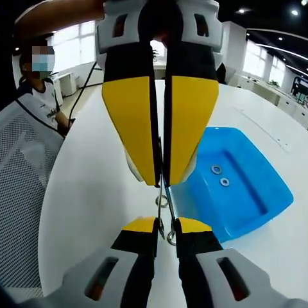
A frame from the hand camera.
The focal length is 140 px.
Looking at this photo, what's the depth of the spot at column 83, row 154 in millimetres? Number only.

239

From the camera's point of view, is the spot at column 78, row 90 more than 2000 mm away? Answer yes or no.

yes

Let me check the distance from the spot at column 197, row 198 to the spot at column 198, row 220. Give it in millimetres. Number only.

29

